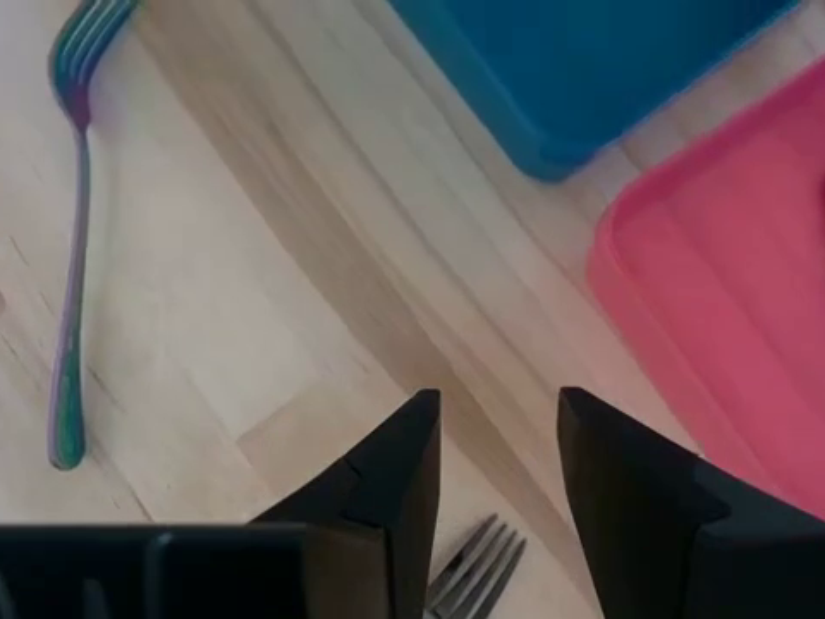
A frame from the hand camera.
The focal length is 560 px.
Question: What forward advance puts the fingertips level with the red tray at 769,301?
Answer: 13.0 centimetres ahead.

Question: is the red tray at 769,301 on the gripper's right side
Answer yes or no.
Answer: yes

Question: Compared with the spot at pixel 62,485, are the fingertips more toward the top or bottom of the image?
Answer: The fingertips are closer to the top edge than the spot at pixel 62,485.

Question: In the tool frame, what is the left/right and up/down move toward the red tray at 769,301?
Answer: Move 12.4 centimetres to the right and 2.4 centimetres down.

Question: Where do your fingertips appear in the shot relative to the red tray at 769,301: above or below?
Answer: In the shot, the fingertips are below the red tray at 769,301.

